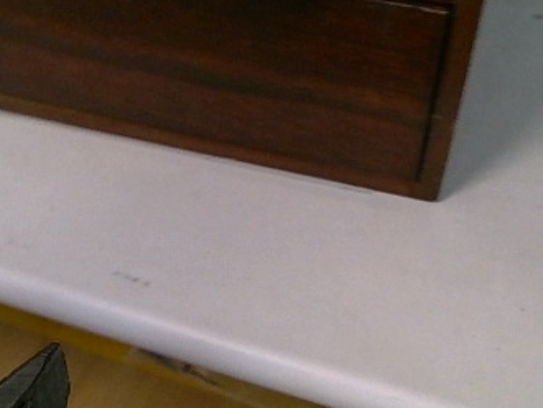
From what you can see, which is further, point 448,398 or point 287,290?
point 287,290

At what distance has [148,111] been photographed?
39.5 centimetres

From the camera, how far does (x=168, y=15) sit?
1.129ft

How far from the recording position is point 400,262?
340 millimetres

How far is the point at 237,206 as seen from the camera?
37.1 centimetres

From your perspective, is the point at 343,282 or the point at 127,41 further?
the point at 127,41

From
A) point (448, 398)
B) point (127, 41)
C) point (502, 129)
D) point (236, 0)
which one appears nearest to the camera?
point (448, 398)

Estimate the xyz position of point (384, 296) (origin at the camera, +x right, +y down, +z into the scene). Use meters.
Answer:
(0.056, 0.046, 0.324)

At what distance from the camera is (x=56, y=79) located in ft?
1.324

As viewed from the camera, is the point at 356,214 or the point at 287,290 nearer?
the point at 287,290

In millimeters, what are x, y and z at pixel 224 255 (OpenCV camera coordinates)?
(-25, 27, 344)

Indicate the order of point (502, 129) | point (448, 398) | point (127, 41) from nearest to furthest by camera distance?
point (448, 398)
point (127, 41)
point (502, 129)

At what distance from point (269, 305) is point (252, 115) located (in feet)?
0.367

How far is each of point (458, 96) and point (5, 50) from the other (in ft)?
0.887

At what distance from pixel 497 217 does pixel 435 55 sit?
0.357ft

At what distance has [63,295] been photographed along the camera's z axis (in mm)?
327

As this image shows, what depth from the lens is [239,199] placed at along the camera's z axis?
375 mm

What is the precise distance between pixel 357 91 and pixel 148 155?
0.142m

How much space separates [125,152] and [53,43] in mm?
76

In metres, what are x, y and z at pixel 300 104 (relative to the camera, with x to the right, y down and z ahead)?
(0.015, -0.053, 0.354)

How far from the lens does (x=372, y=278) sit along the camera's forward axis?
13.09 inches

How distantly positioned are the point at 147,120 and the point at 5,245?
0.111 metres

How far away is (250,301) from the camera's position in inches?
12.66
